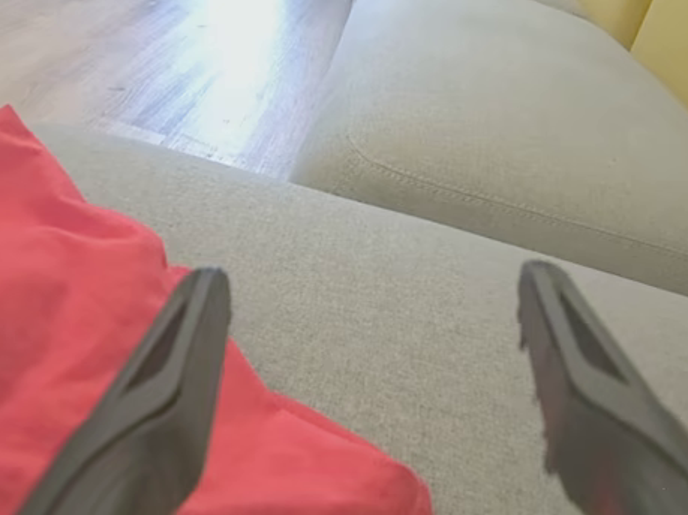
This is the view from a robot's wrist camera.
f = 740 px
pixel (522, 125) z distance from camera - 75.6 cm
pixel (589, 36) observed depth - 137.4 cm
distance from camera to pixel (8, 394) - 23.7 cm
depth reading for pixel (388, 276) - 41.0 cm
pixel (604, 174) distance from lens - 71.4 cm
